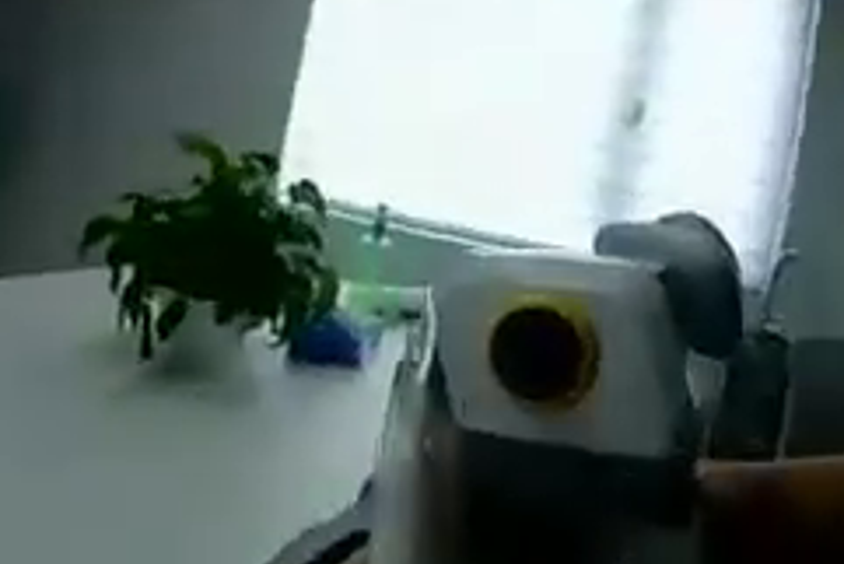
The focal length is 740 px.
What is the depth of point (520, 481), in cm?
17.9
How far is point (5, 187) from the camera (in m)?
3.034
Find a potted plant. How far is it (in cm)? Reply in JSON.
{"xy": [222, 257], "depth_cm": 103.5}
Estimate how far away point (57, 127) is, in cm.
295.0
